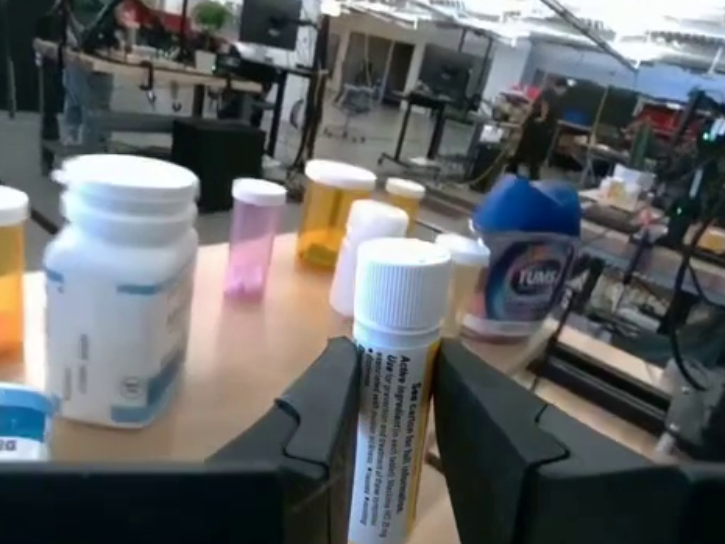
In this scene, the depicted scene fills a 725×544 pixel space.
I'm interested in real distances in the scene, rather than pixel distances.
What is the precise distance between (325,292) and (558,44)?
5.11m

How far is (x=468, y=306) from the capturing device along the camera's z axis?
285 millimetres

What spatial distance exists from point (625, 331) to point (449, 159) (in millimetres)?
3539

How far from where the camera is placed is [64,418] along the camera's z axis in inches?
6.51

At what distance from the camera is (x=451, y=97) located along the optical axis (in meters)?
5.04

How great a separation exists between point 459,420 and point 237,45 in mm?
3827

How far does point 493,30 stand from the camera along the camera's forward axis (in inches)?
188.96

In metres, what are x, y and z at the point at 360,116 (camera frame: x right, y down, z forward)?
(-0.017, -1.587, 5.157)

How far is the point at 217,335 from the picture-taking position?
232mm

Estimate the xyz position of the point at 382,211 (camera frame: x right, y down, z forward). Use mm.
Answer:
(11, -32, 270)

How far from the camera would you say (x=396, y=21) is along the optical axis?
16.367ft

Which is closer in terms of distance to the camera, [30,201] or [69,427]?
[69,427]

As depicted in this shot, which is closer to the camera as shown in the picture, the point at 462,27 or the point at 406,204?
the point at 406,204

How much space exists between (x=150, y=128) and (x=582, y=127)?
3.58 meters

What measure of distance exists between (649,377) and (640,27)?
4786mm

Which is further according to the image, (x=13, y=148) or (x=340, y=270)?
(x=13, y=148)

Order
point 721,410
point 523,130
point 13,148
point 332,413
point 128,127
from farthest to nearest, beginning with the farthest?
point 523,130
point 13,148
point 128,127
point 721,410
point 332,413

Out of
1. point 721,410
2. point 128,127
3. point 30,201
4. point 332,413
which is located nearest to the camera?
point 332,413

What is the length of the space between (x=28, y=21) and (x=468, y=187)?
13.177 feet

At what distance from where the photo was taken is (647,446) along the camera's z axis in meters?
0.50

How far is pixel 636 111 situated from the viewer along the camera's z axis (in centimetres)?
433.1

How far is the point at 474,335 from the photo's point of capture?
0.29 metres

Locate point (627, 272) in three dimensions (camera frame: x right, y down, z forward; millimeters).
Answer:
(751, 0, 1432)
